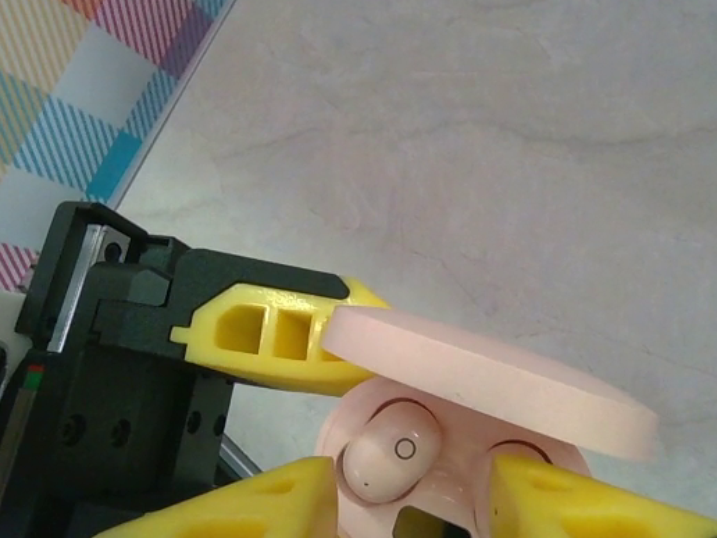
Based on the photo, the length of the earbud at pixel (391, 453) is estimated at 2.2 centimeters.
The width of the earbud at pixel (391, 453) is 1.5 centimeters.
The actual distance between the earbud at pixel (391, 453) and the pale pink charging case at pixel (493, 394) is close to 3.8 centimeters.
Looking at the earbud at pixel (391, 453) and the pale pink charging case, the one further back is the earbud.
